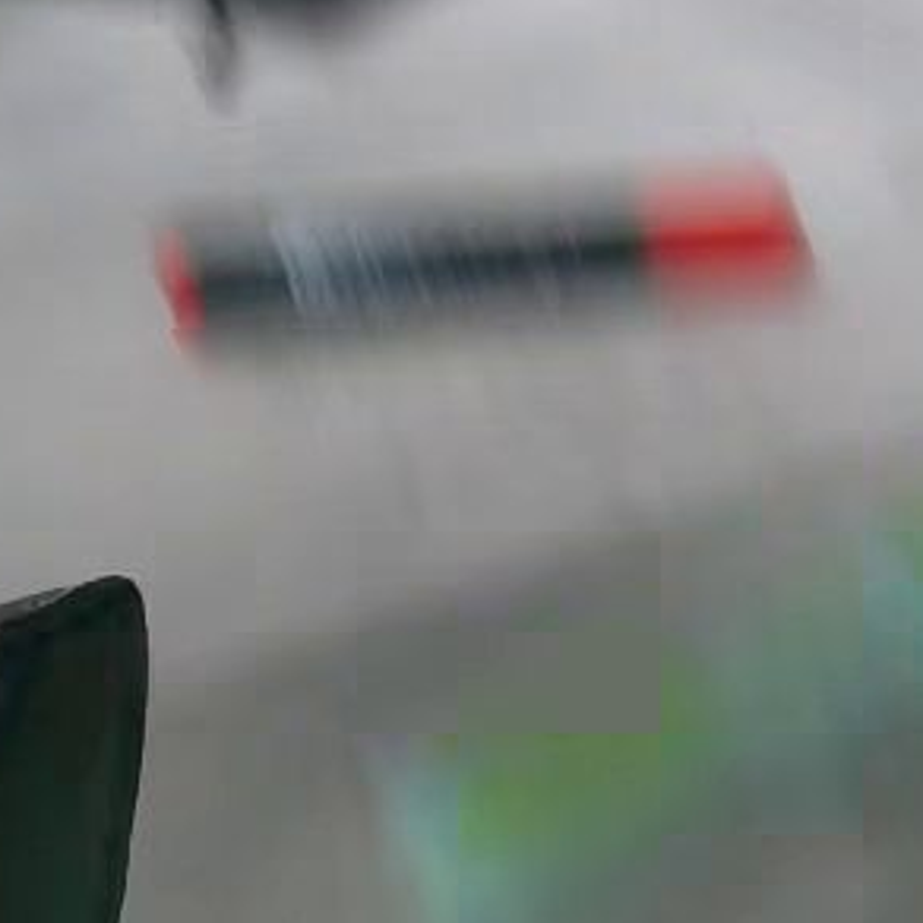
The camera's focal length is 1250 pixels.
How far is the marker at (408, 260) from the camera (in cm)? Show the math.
Physical span ≈ 12.5 cm
Edge pixels: (163, 281), (802, 227)
Span in pixels = √((802 - 163)² + (281 - 227)²) = 641 px
Distance from the camera = focal length · physical span / span in pixels = 1250 · 12.5 / 641 = 24.4 cm
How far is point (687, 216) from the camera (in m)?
0.244
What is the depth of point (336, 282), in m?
0.232
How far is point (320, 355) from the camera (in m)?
0.227
